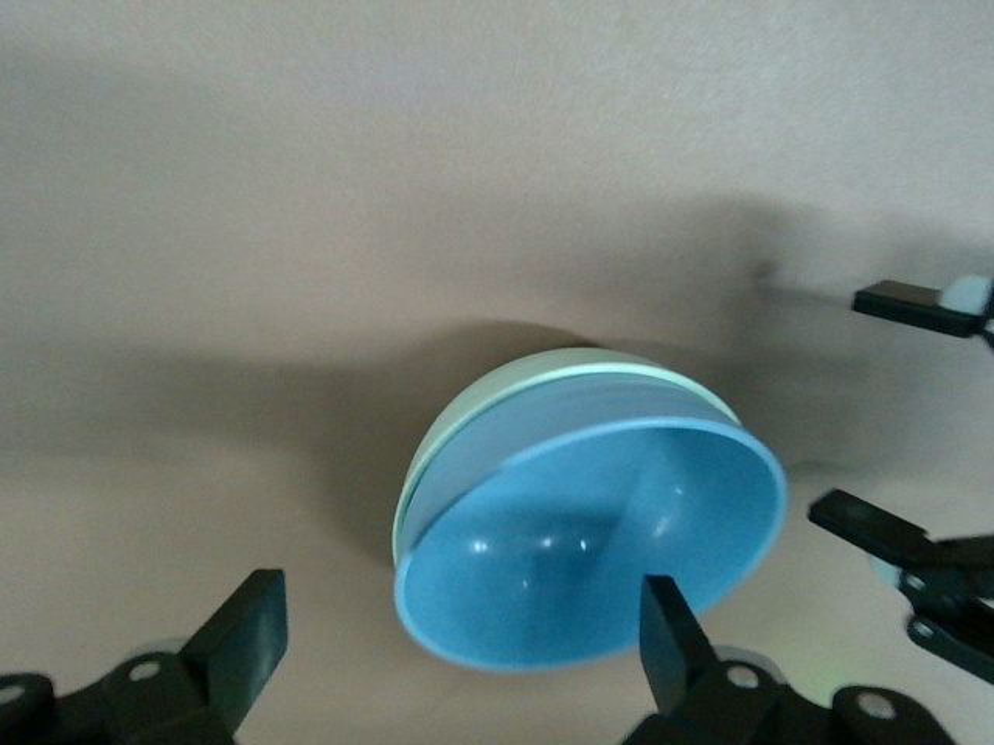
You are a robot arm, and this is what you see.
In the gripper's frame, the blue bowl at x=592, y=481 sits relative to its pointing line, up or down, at 1.0 cm up.
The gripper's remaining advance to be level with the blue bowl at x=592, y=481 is 9.6 cm.
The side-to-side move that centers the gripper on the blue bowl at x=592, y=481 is 4.9 cm to the right.
